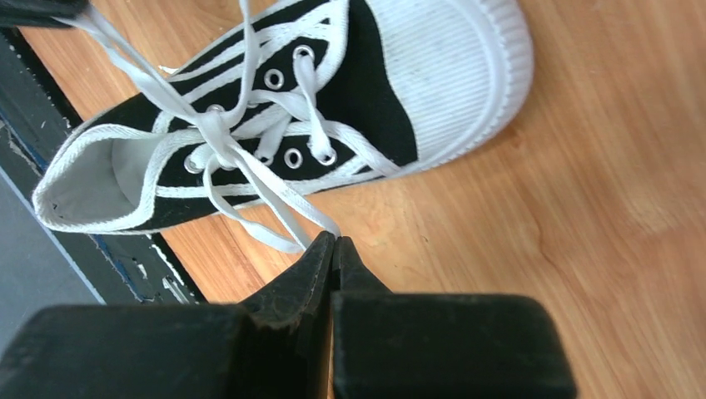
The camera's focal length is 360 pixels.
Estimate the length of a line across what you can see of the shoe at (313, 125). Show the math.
Actual size: about 19.6 cm
Edges: (81, 125), (504, 125)
Size in pixels = 504 - 81 = 423 px
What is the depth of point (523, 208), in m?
0.177
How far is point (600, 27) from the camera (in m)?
0.141
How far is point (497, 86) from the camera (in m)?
0.126
